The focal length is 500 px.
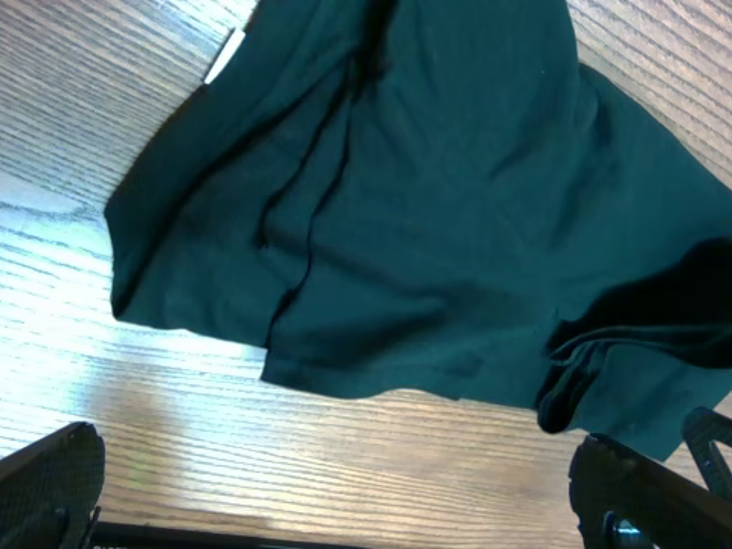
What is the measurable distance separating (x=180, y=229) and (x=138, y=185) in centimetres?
2.7

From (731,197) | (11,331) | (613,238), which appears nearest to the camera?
(11,331)

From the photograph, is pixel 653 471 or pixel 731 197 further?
pixel 731 197

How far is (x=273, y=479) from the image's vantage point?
337 millimetres

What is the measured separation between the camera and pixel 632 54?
26.3 cm

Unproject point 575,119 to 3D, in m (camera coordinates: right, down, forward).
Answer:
(0.096, -0.071, 0.233)

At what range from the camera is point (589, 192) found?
268 millimetres

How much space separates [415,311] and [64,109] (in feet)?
0.633

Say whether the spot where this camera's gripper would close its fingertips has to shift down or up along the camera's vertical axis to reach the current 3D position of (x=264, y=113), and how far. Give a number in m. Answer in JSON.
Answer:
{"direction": "up", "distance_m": 0.103}

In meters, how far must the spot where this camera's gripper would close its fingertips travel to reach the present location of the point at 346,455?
0.270

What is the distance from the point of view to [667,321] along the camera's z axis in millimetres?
336

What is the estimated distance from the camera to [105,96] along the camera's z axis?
0.196m

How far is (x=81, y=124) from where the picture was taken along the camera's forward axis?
0.198 m

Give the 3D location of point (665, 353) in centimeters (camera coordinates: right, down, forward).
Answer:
(21.4, 5.6, 36.3)

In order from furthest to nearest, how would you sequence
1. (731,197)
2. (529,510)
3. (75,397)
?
(529,510), (731,197), (75,397)

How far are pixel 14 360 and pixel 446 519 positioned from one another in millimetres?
352

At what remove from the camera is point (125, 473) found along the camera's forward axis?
29.4cm

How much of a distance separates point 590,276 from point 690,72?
0.125m

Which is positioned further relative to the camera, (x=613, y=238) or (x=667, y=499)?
(x=613, y=238)

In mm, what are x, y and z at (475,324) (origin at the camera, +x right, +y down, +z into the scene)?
(63, 29, 290)

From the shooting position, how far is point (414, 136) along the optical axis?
221mm

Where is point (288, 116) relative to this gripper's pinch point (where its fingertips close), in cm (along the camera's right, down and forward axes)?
(-2.8, -10.2, 11.8)

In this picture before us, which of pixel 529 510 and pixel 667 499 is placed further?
pixel 529 510

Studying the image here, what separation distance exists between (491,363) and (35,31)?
298 mm

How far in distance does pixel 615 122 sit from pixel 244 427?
0.886ft

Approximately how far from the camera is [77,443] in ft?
0.276

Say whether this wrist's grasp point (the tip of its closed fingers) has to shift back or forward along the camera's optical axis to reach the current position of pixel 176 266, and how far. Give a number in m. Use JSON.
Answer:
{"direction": "forward", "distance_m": 0.130}
